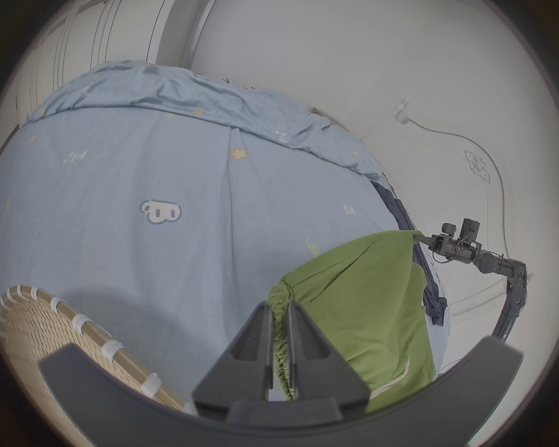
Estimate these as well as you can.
What's the camera-distance offset of the surface at (151, 238) beyond the surface at (203, 346)?
About 29 mm.

Measure the surface at (318, 196) to the surface at (408, 139), straight line.
About 1055 mm.

The surface at (408, 139): less than 2000 mm from camera? Return a boolean.
True

what depth is the surface at (318, 196) at
About 340 mm.

Compare the surface at (186, 303) with the surface at (260, 223): which one is closer to the camera?
The surface at (186, 303).

What distance separates the surface at (185, 174) from the camera?
About 202 mm.

